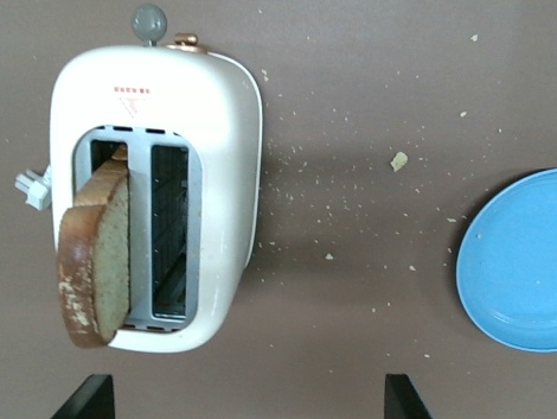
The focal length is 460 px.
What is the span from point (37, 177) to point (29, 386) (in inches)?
10.69

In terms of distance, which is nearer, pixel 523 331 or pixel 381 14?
pixel 381 14

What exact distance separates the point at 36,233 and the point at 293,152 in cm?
29.5

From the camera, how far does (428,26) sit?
0.425 m

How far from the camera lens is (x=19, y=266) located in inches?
20.23

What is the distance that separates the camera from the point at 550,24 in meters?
0.418

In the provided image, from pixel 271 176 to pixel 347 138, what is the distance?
85mm

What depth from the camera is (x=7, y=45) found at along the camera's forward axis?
0.447 meters

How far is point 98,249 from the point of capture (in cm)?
26.7

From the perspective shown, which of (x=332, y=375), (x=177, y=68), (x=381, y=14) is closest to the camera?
(x=177, y=68)

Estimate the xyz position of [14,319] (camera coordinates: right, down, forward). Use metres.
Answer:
(-0.308, 0.129, 0.534)

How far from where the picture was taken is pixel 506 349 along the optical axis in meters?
0.512

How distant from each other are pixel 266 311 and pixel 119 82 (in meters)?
0.308

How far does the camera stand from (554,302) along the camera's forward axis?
19.20 inches

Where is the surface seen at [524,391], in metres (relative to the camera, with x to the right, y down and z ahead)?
(0.285, 0.210, 0.526)

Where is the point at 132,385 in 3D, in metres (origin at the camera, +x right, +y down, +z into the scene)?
(-0.177, 0.212, 0.552)

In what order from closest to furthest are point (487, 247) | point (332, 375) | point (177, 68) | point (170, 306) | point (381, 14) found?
point (177, 68), point (170, 306), point (381, 14), point (487, 247), point (332, 375)

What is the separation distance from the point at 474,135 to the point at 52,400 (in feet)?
1.889

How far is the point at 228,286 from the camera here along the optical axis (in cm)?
34.3

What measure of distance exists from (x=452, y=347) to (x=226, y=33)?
1.350ft

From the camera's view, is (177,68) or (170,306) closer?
(177,68)

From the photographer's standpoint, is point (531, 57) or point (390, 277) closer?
point (531, 57)

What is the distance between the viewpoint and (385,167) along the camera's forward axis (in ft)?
1.517
